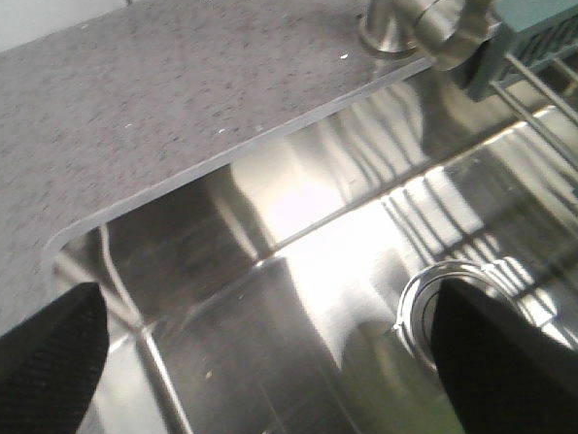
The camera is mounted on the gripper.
How far from the camera would you say the spot at pixel [462, 363] is, in centimeters? Number only.
10.9

What depth does the camera see the spot at pixel [85, 350] at, in centimeters? Number only.
10.5

The spot at pixel [289, 68] is how far from the camera, in centimeters? Number only.
37.6

Distance of the spot at pixel [188, 238] from the lens, in centimeters? Number only.
39.9

